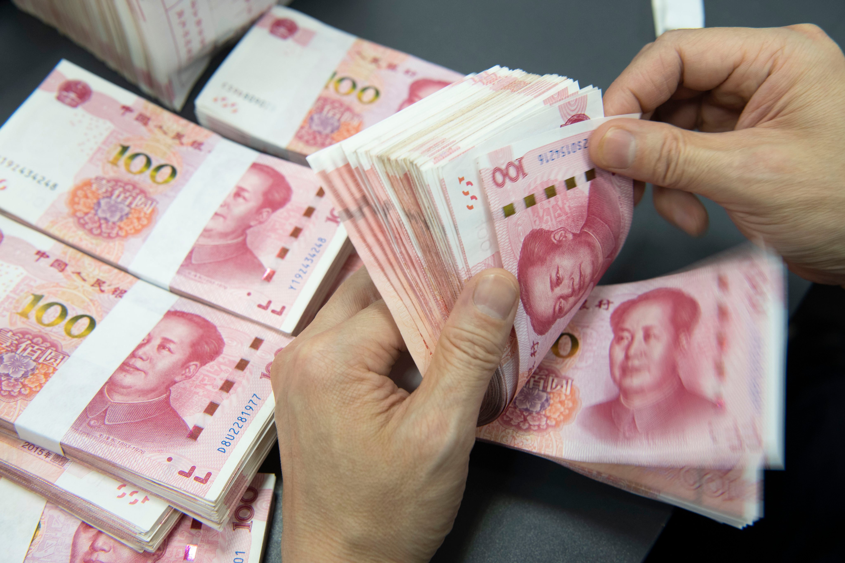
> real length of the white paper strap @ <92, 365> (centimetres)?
7.8
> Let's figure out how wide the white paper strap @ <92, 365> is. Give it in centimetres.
1.7
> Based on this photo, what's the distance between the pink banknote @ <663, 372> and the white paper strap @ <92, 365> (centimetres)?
21.6
